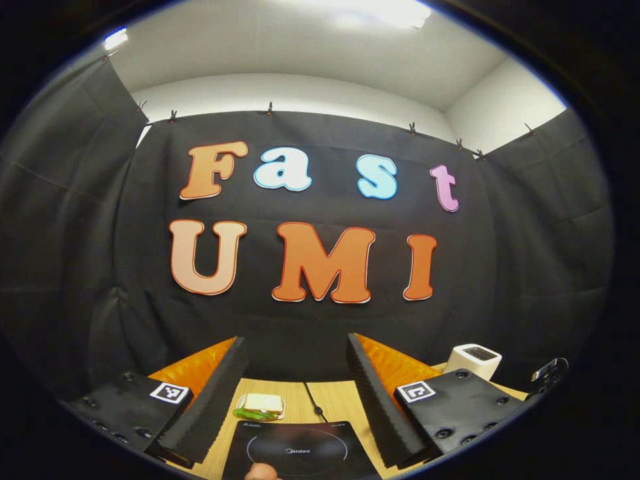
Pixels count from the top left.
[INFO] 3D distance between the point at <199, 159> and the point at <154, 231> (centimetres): 40
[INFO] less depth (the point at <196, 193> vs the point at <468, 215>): point at <196, 193>
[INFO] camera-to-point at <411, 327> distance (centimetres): 72
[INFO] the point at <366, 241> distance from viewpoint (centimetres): 75
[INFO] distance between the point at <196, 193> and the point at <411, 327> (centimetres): 103
